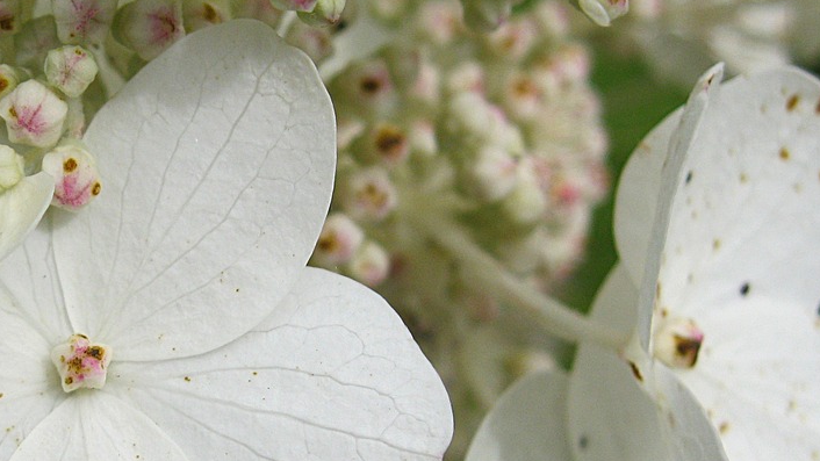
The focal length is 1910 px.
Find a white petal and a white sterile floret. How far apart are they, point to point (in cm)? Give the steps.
White petal: at (200, 193), depth ≈ 10.4 cm
White sterile floret: at (160, 402), depth ≈ 10.5 cm
Difference in the image plane ≈ 1.2 cm
Depth difference = 10.5 - 10.4 = 0.1 cm
Straight-line distance = sqrt(difference in the image plane^2 + depth difference^2) = sqrt(1.2^2 + 0.1^2) = 1.2 cm
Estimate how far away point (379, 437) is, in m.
0.101
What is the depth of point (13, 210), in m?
0.099
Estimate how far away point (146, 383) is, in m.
0.105
